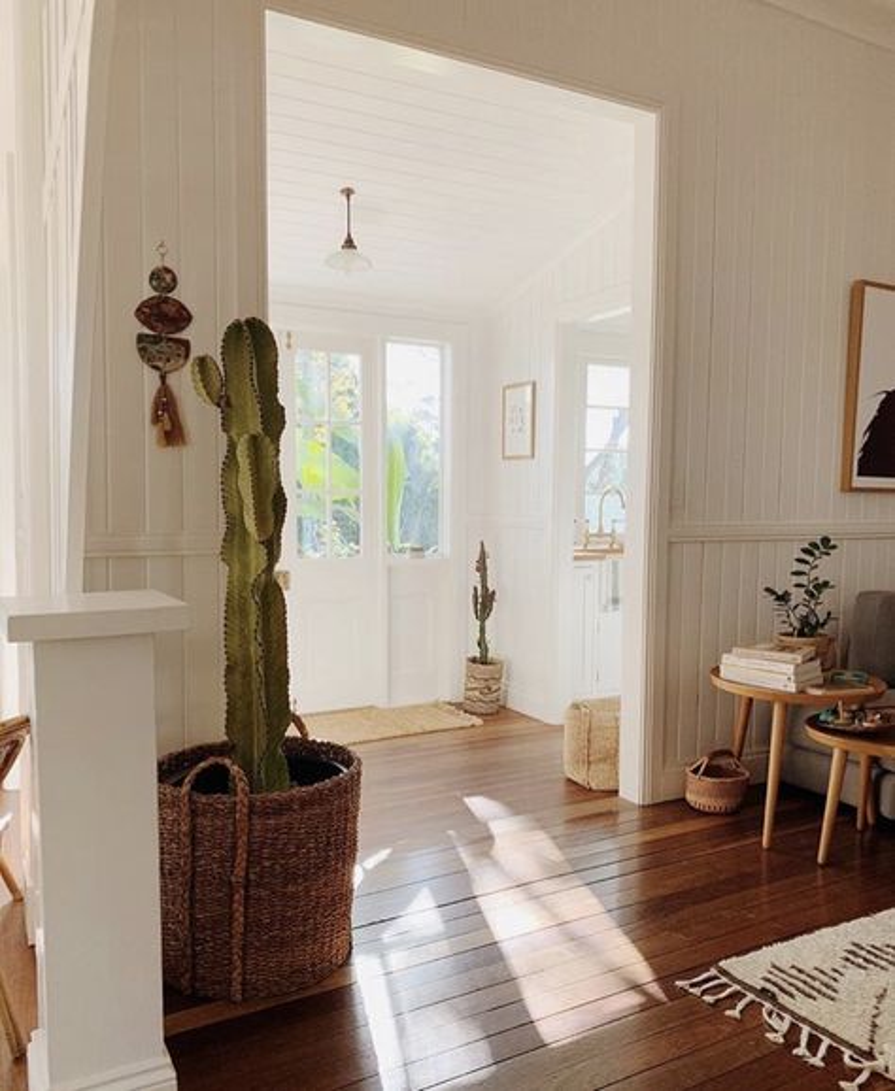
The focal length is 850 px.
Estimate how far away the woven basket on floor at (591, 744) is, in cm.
342.8
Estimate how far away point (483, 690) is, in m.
4.711
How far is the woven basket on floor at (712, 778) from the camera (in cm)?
314.5
